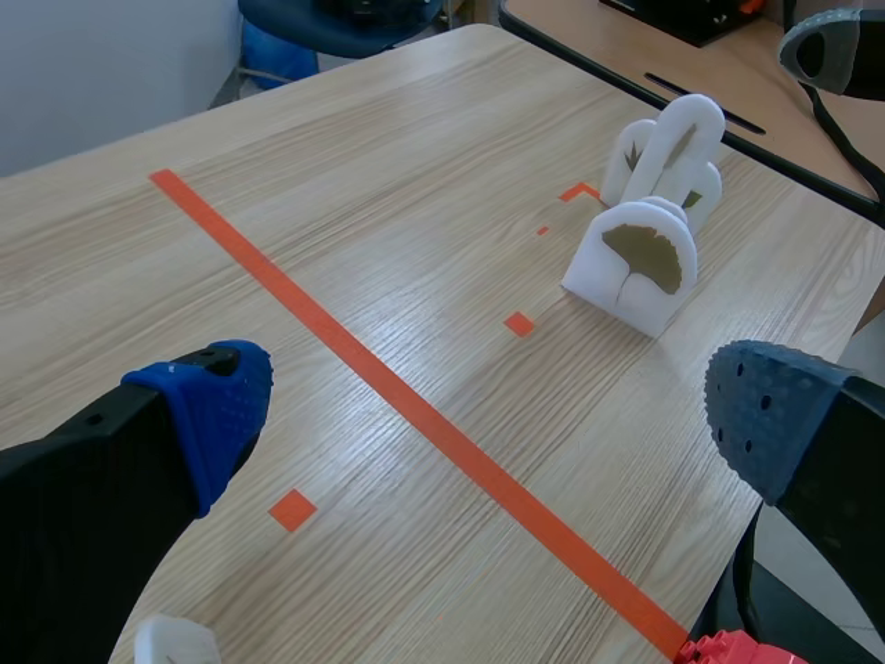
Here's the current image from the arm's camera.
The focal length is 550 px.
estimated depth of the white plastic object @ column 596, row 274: 17.1 inches
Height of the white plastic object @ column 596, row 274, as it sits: 3.9 inches
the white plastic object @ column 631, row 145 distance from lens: 19.3 inches
